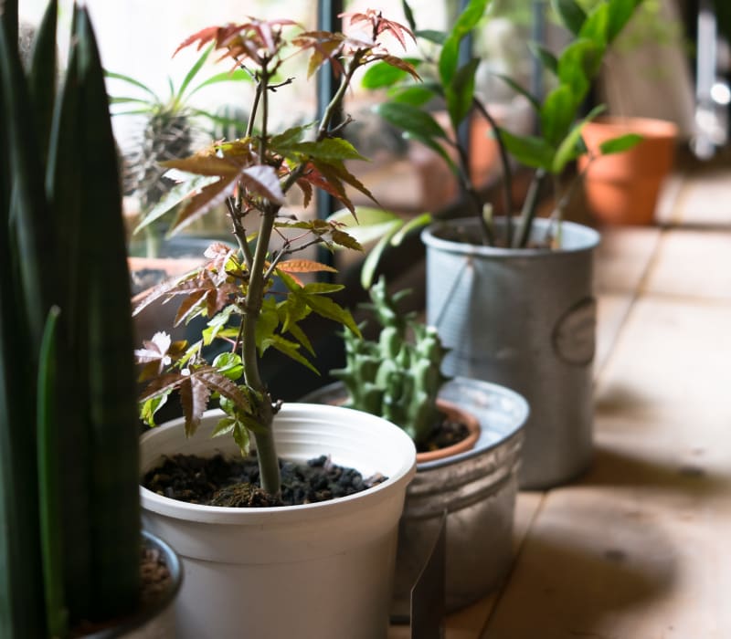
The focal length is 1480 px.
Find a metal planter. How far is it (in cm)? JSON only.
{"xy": [523, 334], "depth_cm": 100.5}
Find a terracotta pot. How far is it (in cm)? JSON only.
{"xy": [628, 169], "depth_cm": 186.7}
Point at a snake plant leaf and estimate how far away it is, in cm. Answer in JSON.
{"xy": [107, 345], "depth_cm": 61.4}
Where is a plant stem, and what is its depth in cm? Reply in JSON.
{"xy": [252, 319], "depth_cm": 71.7}
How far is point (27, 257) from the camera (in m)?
0.61
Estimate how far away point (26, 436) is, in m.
0.61
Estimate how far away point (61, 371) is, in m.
0.60
